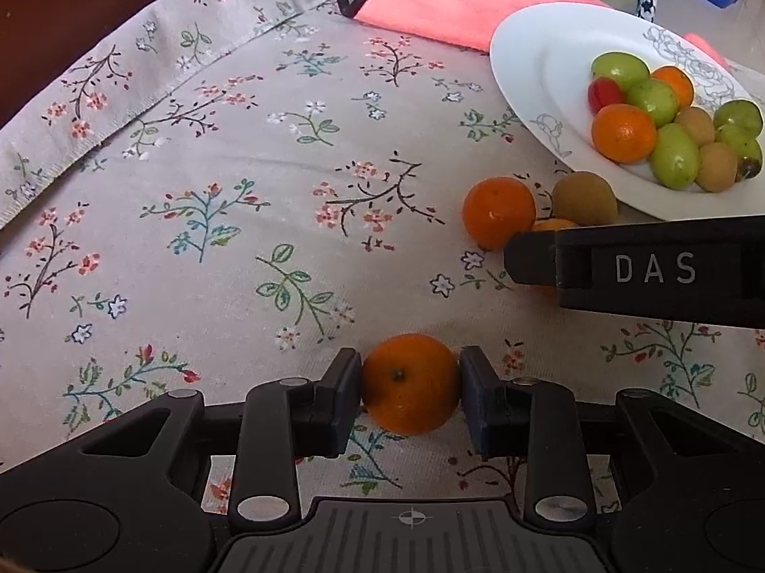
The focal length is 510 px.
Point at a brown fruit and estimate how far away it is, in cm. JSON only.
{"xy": [691, 118], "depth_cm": 24.5}
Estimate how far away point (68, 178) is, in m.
0.21
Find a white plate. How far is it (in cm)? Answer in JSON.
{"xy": [543, 48], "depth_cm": 29.5}
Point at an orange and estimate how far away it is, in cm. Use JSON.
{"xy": [411, 374], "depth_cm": 13.4}
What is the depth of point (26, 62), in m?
0.20
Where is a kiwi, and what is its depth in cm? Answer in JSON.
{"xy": [585, 199], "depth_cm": 20.6}
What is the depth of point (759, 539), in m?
0.05
